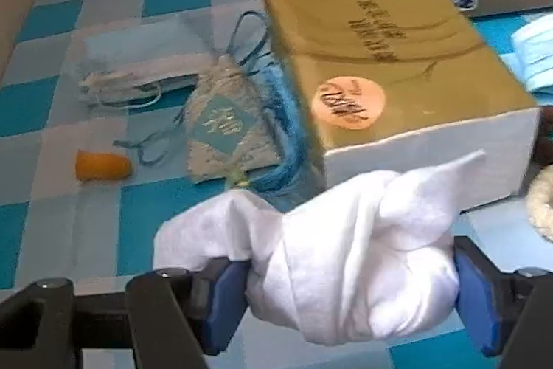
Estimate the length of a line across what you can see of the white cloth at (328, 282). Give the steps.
Physical size ≈ 3.8 cm
Edges: (316, 197), (338, 343)
Apparent size = √((338 - 316)² + (343 - 197)²) = 148 px
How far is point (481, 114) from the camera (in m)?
0.220
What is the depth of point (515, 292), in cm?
10.6
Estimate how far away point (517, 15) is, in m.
0.390
